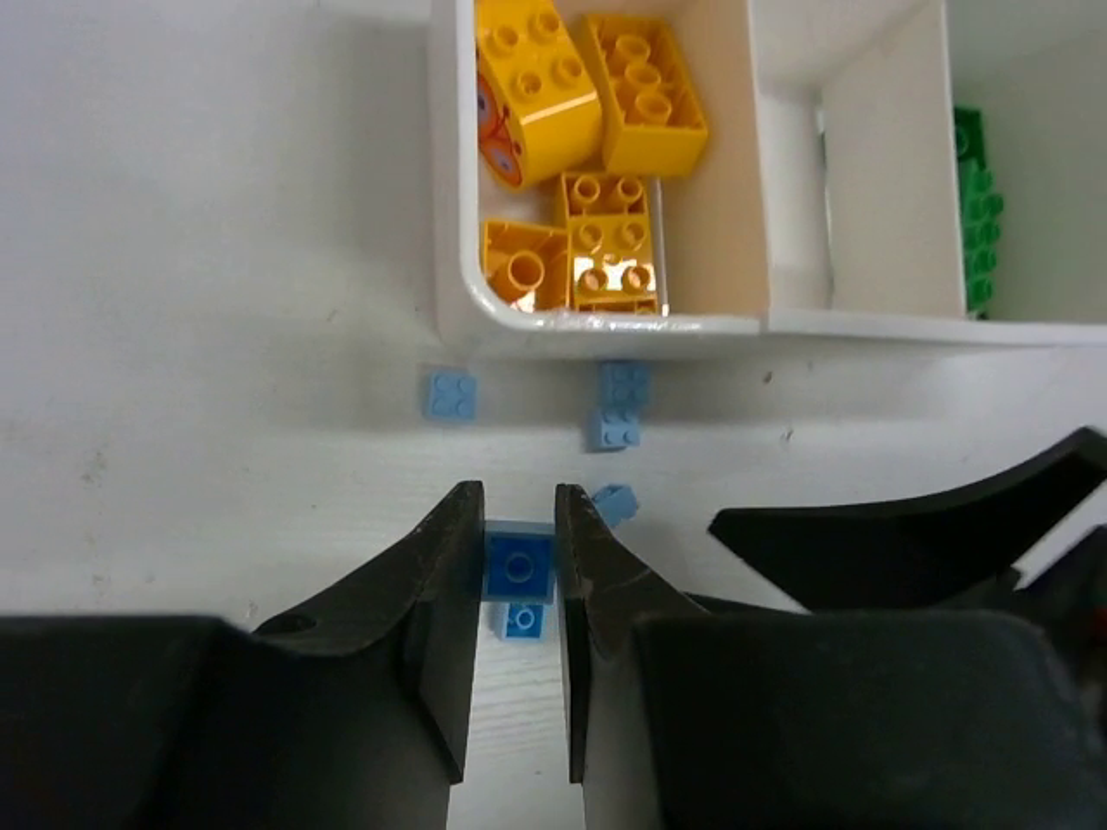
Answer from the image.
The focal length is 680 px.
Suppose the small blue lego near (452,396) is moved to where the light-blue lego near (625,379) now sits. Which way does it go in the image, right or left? Right.
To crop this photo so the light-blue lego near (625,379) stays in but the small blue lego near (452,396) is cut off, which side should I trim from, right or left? Left.
